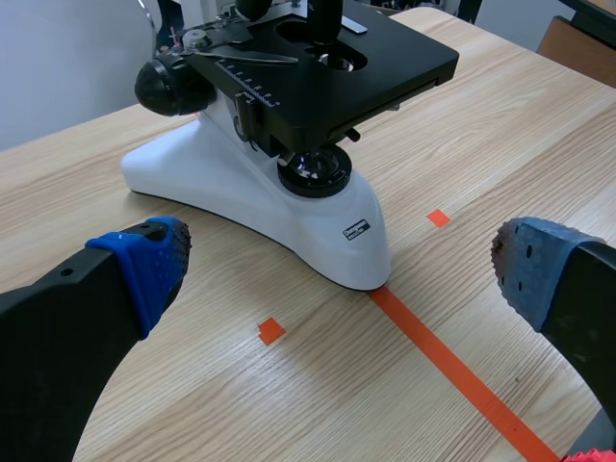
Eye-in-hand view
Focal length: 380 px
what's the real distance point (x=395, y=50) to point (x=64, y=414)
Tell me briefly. roughly 26.6 cm
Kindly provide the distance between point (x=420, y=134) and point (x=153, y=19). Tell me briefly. Close to 103.3 cm.
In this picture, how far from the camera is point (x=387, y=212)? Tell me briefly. Looks like 41.1 cm.
